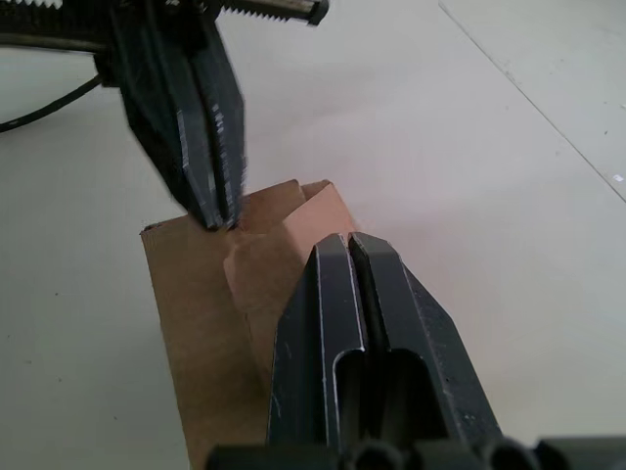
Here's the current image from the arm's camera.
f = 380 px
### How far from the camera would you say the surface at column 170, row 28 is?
10.9 cm

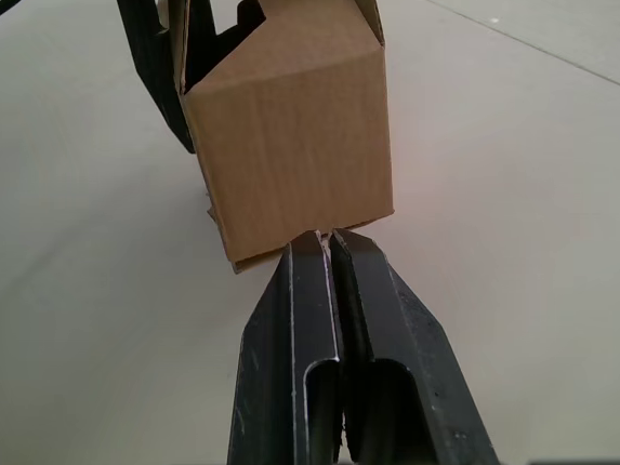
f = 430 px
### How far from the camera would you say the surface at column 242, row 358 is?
6.5 cm

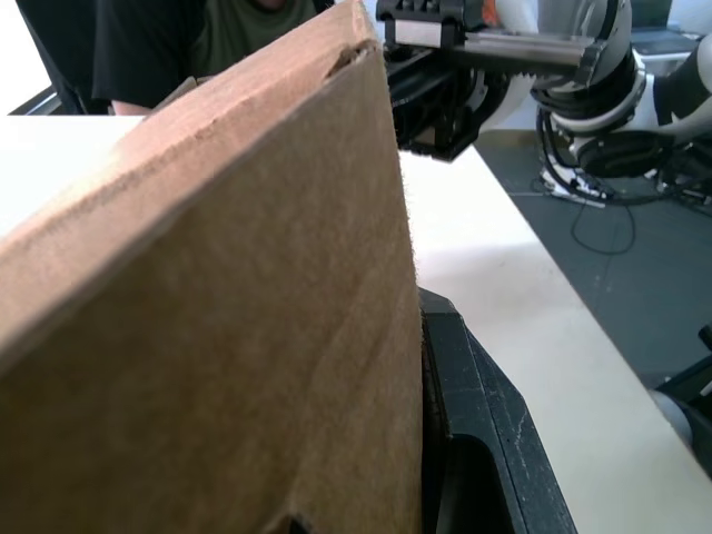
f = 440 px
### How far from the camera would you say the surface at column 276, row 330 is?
5.1 cm

